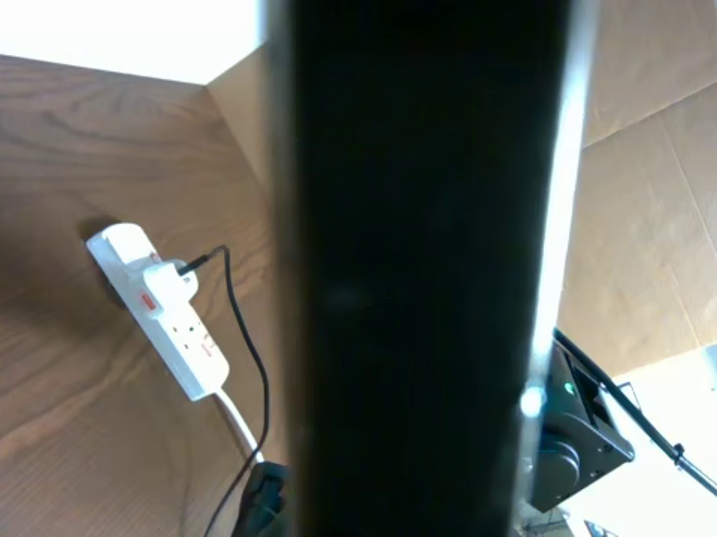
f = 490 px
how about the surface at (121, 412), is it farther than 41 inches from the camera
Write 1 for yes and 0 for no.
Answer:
0
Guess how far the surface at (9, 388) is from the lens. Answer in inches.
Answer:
Maybe 15.4 inches.
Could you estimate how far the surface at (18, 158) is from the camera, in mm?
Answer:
Maybe 489 millimeters.
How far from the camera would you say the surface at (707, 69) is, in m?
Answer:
I'd estimate 0.667 meters.
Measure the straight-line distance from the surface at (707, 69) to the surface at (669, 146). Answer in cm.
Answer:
Roughly 11.7 centimeters in a straight line.
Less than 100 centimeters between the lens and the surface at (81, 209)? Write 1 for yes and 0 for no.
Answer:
1
